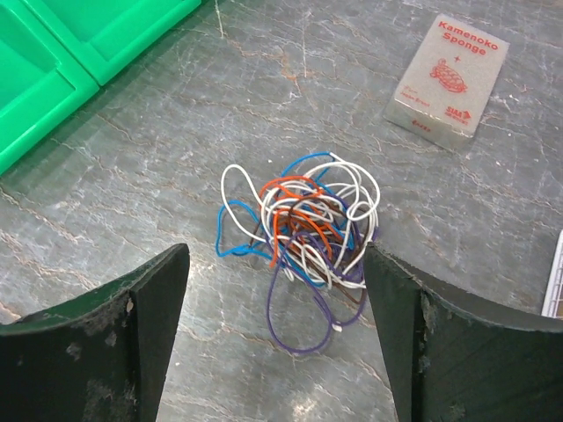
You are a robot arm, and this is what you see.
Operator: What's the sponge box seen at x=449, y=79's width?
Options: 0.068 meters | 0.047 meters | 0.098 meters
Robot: 0.068 meters
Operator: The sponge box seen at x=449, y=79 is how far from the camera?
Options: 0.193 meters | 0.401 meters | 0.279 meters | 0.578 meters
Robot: 0.279 meters
